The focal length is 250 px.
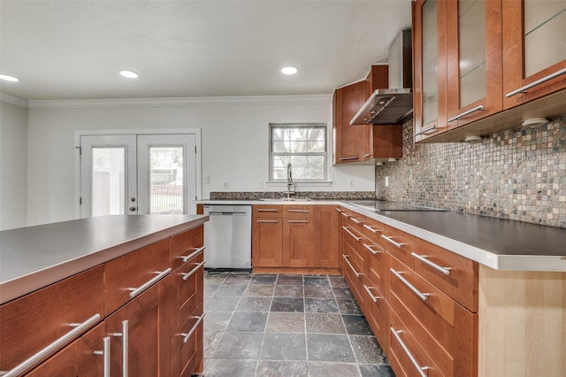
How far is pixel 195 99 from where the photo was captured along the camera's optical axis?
148 inches

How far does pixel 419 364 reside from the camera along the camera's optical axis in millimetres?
1046

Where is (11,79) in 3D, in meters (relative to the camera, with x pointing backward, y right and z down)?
(-3.07, -3.37, -1.36)

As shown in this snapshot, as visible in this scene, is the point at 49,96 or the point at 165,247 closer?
the point at 165,247

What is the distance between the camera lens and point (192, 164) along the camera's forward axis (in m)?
3.80

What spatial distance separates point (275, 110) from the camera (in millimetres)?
3730

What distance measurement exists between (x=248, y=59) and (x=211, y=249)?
7.57 ft

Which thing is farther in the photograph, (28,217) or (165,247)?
(28,217)

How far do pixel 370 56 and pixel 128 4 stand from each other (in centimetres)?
214

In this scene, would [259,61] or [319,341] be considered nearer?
[319,341]

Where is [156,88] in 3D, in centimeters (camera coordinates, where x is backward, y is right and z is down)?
(-340, -175, -137)

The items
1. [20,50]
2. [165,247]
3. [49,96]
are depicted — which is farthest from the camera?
[49,96]

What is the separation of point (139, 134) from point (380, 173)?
3660mm

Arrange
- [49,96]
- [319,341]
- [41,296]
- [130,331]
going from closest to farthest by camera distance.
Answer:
[41,296], [130,331], [319,341], [49,96]

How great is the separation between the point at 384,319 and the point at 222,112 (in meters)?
3.38

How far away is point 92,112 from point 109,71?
142 cm

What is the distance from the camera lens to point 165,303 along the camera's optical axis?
1.04 metres

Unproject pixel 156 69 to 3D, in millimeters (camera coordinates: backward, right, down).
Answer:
(-2826, -1450, -1359)

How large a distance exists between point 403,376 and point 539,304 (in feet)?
2.57

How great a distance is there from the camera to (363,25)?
203 centimetres

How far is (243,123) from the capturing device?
3.77m

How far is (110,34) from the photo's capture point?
219 cm

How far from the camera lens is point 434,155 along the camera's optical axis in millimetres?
2061
